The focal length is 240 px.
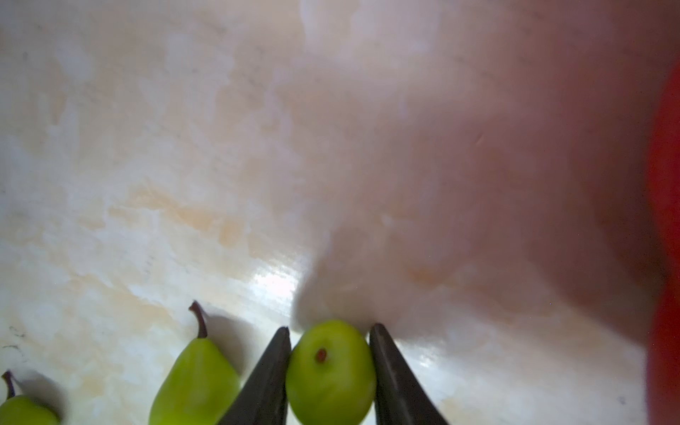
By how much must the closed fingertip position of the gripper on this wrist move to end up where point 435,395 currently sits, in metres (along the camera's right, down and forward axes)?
(0.044, 0.024, 0.005)

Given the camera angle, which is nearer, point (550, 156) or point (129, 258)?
point (550, 156)

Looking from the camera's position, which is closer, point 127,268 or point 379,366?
point 379,366

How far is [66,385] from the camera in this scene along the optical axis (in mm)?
131

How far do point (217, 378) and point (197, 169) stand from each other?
78 mm

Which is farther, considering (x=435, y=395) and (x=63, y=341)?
(x=63, y=341)

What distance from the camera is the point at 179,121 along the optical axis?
3.59 inches

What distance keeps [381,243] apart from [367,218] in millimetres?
10

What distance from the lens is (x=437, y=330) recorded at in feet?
0.306

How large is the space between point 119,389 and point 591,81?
0.234 m

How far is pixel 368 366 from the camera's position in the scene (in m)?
0.081

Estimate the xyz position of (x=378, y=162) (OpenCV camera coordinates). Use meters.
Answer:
(0.016, -0.013, 0.084)

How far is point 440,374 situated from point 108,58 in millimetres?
174

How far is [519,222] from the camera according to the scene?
0.266 feet

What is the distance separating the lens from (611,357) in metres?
0.086

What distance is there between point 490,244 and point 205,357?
11.7 cm

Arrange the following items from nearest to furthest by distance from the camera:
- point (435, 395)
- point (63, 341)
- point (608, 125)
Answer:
point (608, 125) < point (435, 395) < point (63, 341)

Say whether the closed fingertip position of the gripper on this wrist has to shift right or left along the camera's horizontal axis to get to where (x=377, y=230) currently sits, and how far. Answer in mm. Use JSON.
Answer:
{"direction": "right", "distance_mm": 18}

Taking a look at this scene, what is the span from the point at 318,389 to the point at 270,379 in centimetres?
1.7

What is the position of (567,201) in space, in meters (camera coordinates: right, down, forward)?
(0.077, 0.000, 0.078)

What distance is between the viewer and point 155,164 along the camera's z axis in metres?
0.096

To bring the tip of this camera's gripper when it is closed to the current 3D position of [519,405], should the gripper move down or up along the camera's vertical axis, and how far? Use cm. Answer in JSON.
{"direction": "down", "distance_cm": 2.5}

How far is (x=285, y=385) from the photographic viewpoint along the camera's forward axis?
8.0 centimetres

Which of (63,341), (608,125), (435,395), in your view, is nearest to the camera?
(608,125)

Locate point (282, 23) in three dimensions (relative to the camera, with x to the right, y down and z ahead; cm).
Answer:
(-1.6, -5.6, 7.9)

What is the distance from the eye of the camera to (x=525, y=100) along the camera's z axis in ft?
0.242

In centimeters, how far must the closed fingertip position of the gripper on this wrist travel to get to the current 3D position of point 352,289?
2.0
